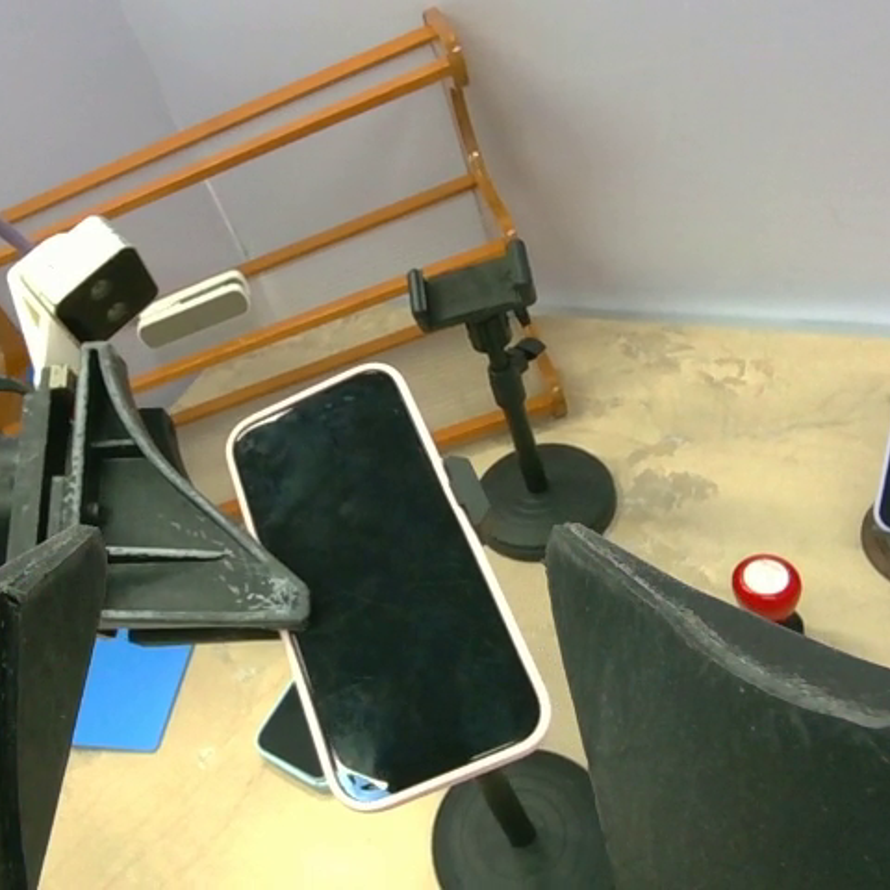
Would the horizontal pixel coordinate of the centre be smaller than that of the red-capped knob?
Yes.
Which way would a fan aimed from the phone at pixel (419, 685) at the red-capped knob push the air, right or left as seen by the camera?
Right.
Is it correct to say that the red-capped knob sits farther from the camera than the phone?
Yes.
